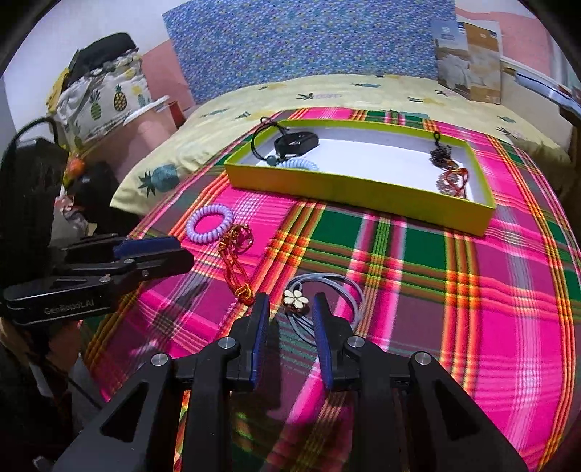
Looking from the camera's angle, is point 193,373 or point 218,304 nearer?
point 193,373

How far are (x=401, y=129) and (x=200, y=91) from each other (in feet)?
4.89

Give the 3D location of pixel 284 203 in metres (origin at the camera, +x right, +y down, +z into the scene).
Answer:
(-0.005, -0.039, 0.217)

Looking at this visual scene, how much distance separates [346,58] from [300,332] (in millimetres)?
1532

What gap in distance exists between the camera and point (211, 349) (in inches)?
2.86

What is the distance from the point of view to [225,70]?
1081 mm

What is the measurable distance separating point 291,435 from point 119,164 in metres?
1.21

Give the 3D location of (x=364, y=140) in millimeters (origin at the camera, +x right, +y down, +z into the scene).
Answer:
(106, -146, 279)

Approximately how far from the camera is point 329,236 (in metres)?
0.18

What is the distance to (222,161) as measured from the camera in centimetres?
31.6

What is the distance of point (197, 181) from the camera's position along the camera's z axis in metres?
0.29

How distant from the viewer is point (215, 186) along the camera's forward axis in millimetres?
268

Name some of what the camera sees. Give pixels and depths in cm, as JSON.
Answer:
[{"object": "white flower charm", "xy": [296, 300], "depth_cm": 13.3}]

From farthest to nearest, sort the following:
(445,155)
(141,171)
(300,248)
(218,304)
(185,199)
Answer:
(141,171), (185,199), (445,155), (300,248), (218,304)

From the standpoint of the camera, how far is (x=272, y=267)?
16.9cm

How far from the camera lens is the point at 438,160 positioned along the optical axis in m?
0.21

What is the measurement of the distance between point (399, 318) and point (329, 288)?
2.08 inches

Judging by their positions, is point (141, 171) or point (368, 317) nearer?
point (368, 317)
